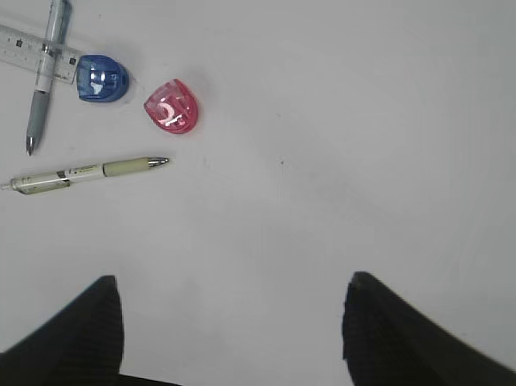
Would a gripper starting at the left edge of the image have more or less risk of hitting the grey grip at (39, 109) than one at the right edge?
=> More
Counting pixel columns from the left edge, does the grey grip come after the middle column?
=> No
